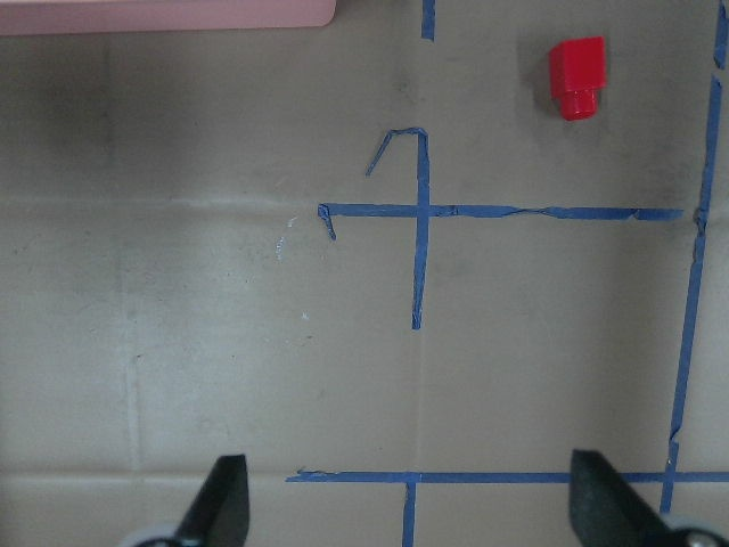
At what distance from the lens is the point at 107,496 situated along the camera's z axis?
475 mm

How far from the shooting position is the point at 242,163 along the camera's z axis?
1.410 ft

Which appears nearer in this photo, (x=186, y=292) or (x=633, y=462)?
(x=186, y=292)

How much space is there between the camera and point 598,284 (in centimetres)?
45.5

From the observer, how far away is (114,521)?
0.480 meters

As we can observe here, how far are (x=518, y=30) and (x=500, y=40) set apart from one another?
0.054 ft

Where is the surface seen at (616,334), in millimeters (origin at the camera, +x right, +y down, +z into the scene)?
(216, 57, 463)

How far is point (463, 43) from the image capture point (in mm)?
419

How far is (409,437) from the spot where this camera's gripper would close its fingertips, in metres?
0.327

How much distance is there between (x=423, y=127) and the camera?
429 millimetres

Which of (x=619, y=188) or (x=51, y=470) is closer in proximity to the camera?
(x=619, y=188)

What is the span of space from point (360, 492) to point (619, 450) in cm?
24.0

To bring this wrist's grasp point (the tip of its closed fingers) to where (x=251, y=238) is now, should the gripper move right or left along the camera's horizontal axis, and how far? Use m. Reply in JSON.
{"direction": "left", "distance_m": 0.111}

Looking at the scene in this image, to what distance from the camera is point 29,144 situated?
1.387 ft

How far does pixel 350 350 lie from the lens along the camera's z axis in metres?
0.459

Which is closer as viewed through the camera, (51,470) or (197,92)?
(197,92)

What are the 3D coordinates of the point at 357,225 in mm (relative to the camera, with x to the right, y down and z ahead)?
(-12, -38, 441)

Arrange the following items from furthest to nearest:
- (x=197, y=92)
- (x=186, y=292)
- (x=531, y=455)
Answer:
1. (x=531, y=455)
2. (x=186, y=292)
3. (x=197, y=92)

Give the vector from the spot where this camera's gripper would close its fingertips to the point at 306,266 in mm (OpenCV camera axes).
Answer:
(-65, -63, 286)

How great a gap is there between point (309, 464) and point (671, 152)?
413 mm

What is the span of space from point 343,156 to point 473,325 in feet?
0.596

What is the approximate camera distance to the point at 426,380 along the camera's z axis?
465mm

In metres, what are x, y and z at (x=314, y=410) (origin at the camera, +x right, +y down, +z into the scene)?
(-0.050, 0.125, 0.467)

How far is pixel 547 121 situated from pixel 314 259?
0.223m

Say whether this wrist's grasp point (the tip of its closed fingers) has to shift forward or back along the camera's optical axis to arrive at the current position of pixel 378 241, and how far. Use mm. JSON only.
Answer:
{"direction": "forward", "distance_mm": 284}

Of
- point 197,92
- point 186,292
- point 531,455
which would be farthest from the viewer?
point 531,455

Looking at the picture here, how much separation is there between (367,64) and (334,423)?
30.6cm
